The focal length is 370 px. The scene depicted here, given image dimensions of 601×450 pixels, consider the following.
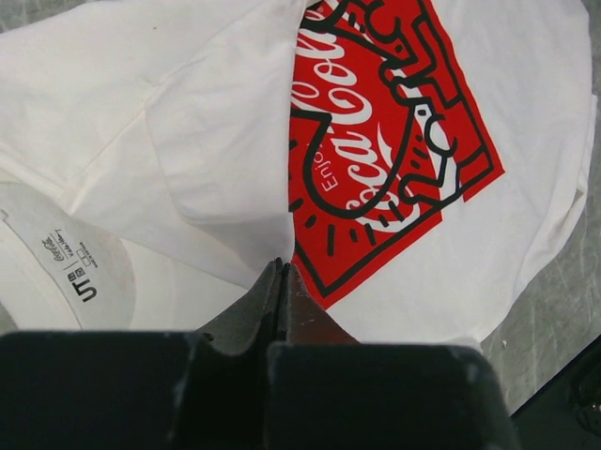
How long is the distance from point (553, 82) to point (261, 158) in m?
0.374

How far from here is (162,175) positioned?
25.4 cm

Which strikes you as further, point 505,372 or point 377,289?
point 505,372

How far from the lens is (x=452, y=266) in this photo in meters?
0.352

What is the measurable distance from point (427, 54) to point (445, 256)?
194 millimetres

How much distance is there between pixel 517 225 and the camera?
1.281ft

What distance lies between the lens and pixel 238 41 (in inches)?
10.47

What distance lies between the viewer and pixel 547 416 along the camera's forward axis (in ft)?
1.308

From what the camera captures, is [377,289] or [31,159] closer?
[31,159]

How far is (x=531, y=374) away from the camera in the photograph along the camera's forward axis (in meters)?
0.395

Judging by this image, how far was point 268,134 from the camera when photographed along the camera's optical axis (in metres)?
0.263

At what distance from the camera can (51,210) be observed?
231 millimetres

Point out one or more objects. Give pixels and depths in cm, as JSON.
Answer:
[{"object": "white cloth", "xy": [208, 141], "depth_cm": 25.8}]

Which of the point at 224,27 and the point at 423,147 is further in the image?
the point at 423,147

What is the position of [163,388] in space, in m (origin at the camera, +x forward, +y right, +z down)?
(0.031, -0.012, 0.014)

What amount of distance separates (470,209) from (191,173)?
269 millimetres

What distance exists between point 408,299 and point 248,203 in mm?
172

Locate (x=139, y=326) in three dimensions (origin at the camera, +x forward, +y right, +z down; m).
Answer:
(0.248, -0.108, 0.067)
